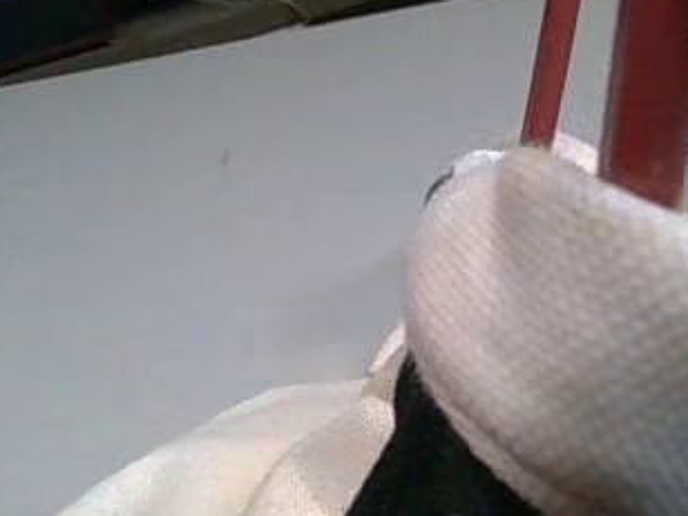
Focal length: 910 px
I want to know how far pixel (170, 400) is from pixel (282, 369). (Unit: cm)
3.6 cm.
Report the depth value at pixel (282, 369). (Unit: cm)
29.8 cm.
From where this photo was taken, how far away is pixel (170, 400)? (Unit: cm)
29.8 cm.
depth of pixel (251, 338)
(Unit: cm)
32.0 cm.
How far from the camera would you say pixel (226, 179) is? (Unit: cm)
46.0 cm.
what is distance of pixel (624, 501) to the camera
(Unit: cm)
5.3 cm.
Does pixel (253, 338) lie farther from the camera than pixel (242, 231)?
No.
Length of the straight line joining pixel (253, 338) and pixel (251, 338)? (Unit: cm)
0.1 cm.
